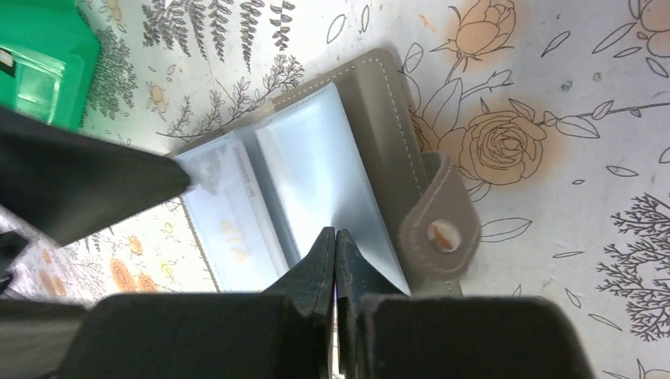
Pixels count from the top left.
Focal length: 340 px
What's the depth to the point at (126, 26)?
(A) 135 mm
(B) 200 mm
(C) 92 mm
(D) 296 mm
B
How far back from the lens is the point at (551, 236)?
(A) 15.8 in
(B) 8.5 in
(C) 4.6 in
C
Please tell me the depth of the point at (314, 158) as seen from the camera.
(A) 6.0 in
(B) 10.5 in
A
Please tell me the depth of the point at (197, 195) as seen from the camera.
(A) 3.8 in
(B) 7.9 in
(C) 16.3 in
B
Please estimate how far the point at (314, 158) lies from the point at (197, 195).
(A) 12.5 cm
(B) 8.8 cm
B
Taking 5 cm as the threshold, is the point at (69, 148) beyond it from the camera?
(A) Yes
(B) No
A
